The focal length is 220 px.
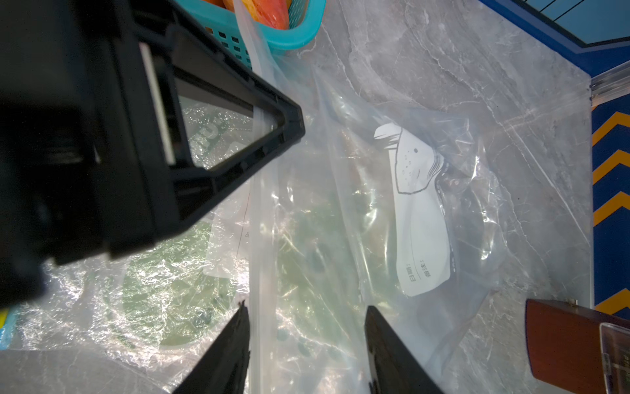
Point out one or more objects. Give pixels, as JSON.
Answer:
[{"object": "zip-top bag", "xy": [341, 222]}]

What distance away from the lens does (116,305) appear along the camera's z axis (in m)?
0.197

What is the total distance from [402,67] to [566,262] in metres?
0.383

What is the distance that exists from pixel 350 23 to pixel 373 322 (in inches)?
14.11

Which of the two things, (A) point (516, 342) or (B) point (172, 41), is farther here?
(A) point (516, 342)

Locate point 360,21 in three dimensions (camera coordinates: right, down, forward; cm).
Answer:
(7.6, -23.1, 32.1)

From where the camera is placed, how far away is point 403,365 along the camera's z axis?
0.210 ft

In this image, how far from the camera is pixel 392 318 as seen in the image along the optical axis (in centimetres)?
26.1

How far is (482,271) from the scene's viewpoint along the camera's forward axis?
0.304 metres

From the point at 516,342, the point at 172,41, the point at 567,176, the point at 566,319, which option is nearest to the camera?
the point at 172,41

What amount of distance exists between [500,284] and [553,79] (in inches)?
15.10

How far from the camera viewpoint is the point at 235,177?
2.89 inches

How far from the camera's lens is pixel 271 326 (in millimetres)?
224

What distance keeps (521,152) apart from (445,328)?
0.295 metres

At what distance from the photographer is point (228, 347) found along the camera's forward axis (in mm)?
72

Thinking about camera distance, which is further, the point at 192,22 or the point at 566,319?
the point at 566,319

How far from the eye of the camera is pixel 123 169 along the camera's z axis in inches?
1.87

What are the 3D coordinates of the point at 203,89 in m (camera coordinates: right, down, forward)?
(-0.042, -0.039, 0.088)
